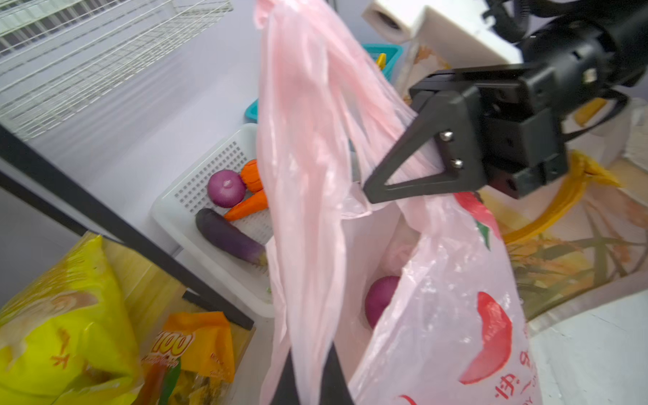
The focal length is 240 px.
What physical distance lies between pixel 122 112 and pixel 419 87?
447mm

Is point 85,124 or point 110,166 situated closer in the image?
point 85,124

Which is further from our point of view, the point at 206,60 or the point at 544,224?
the point at 206,60

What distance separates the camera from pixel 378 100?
0.149 m

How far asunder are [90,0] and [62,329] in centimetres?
37.6

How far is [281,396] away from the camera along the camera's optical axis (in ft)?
0.204

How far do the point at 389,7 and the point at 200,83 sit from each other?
456 millimetres

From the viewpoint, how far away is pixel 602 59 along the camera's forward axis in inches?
5.60

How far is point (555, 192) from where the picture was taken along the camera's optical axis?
8.72 inches

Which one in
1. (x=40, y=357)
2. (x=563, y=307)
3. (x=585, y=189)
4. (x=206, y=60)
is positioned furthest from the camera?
(x=206, y=60)

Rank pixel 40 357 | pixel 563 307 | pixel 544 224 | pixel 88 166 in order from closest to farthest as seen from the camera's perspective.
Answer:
pixel 40 357
pixel 544 224
pixel 563 307
pixel 88 166

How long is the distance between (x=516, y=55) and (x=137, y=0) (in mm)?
477

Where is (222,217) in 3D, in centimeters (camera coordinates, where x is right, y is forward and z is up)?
(-20.0, 47.3, -2.8)

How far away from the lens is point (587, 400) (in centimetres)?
26.8

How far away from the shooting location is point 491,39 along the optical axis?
134mm

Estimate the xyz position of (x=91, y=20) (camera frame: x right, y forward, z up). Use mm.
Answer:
(-313, 308, 229)

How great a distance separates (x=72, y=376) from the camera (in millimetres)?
157

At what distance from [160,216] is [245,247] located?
158 mm

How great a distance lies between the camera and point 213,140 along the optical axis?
1.730ft

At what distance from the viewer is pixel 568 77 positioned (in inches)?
5.55

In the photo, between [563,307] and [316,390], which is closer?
[316,390]

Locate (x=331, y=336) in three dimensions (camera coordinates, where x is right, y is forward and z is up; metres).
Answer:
(0.002, 0.075, -0.038)

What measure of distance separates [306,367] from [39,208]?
0.388m
